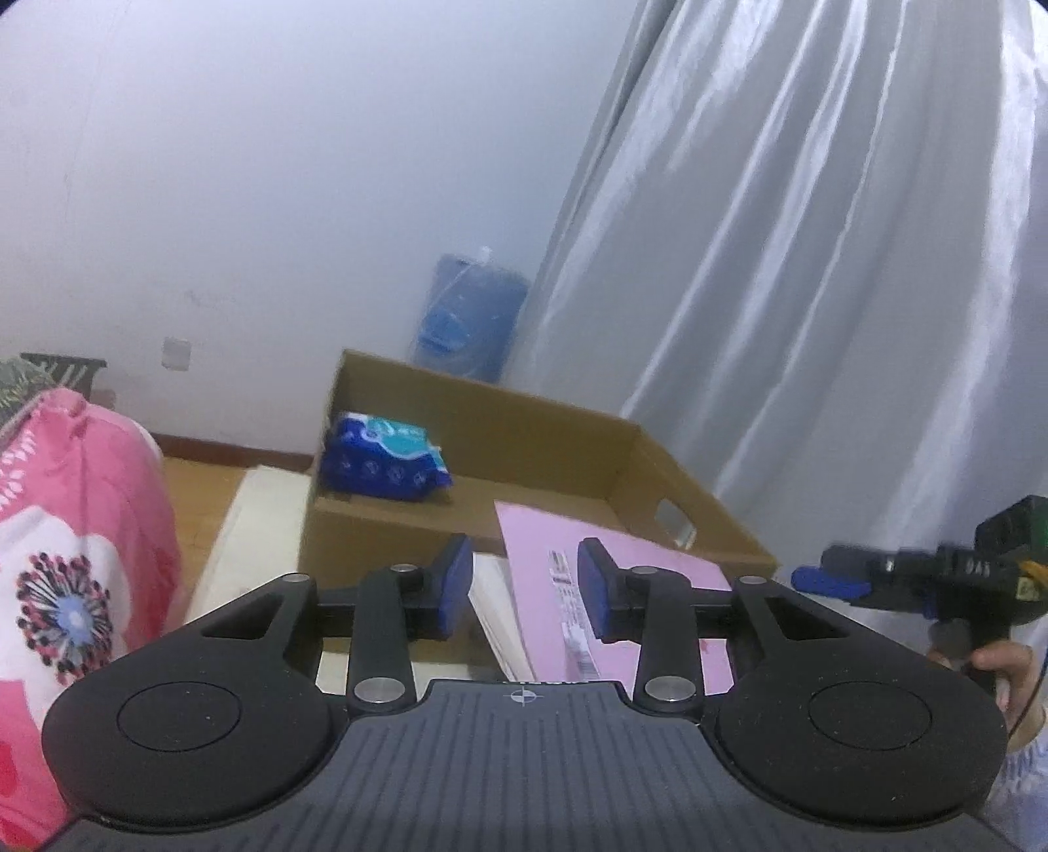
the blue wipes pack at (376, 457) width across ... 7.6 cm.
